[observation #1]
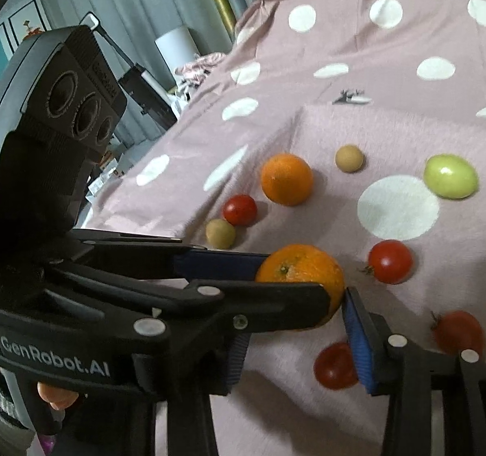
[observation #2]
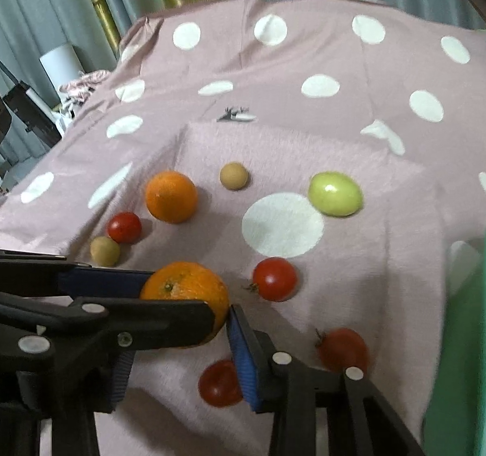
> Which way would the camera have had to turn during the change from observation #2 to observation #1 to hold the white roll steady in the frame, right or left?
right
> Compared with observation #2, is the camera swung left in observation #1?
yes
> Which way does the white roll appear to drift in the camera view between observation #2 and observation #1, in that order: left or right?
right
